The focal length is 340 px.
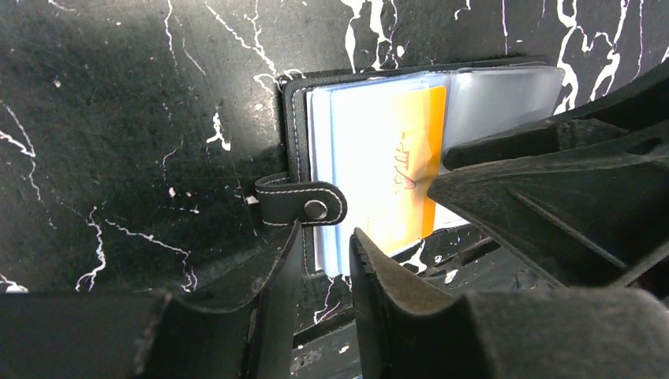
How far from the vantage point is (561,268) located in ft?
0.475

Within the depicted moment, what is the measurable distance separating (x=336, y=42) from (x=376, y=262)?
97 mm

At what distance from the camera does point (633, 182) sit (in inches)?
4.71

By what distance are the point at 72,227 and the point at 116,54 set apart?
6.9 centimetres

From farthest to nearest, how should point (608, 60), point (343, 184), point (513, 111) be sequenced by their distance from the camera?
point (608, 60)
point (513, 111)
point (343, 184)

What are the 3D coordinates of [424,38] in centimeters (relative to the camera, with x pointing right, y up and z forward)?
(4.6, 7.4, 16.2)

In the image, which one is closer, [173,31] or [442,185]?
[173,31]

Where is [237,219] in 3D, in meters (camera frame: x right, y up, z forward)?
(-0.043, -0.013, 0.160)

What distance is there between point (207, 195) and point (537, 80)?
0.173 m

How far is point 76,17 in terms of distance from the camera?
4.22 inches

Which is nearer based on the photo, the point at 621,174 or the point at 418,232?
the point at 621,174

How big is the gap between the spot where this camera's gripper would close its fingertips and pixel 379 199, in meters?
0.039

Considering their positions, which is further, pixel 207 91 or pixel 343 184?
pixel 343 184

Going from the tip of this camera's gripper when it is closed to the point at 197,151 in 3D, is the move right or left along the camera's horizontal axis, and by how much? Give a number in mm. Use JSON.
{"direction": "left", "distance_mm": 51}

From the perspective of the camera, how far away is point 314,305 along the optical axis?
204 millimetres

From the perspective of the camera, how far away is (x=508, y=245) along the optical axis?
6.01 inches

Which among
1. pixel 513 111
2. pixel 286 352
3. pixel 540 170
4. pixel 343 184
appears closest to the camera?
pixel 286 352

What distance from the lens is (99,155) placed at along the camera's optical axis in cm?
12.5

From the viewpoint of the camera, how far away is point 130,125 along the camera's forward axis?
0.126 m

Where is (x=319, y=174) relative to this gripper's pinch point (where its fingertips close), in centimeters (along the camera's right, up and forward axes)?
(-0.2, 2.6, 0.3)

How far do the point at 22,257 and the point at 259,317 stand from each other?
0.398 feet

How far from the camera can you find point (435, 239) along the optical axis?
0.227 meters

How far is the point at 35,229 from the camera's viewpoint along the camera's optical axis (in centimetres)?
12.6

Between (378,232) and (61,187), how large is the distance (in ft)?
0.457

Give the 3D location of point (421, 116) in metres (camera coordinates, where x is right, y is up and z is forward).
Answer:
(0.045, 0.037, 0.164)

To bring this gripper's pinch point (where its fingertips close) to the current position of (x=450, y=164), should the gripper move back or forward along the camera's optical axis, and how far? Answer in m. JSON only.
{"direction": "forward", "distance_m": 0.033}

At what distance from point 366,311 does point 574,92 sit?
9.16 inches
